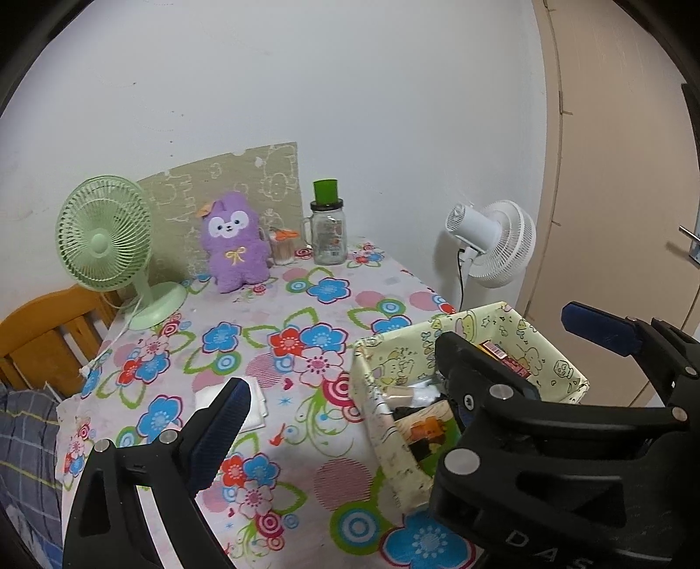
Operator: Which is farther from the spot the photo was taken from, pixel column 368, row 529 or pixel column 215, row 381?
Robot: pixel column 215, row 381
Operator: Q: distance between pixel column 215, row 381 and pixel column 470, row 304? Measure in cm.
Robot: 109.5
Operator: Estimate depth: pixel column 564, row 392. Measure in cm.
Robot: 20.2
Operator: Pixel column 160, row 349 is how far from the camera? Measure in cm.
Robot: 38.4
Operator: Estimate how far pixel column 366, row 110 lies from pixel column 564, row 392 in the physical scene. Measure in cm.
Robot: 71.5
